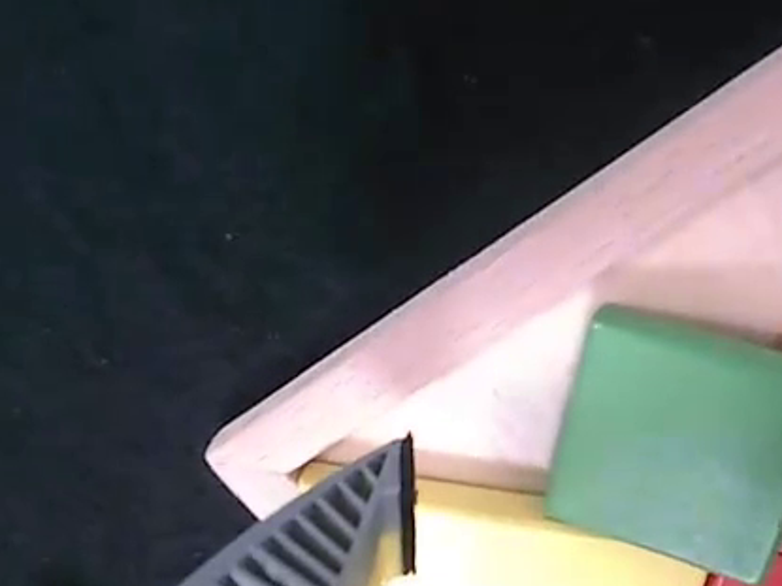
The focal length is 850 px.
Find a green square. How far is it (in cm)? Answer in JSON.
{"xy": [694, 426], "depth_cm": 13.2}
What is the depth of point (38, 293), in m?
0.14
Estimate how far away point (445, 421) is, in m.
0.15
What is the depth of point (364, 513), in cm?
11.1
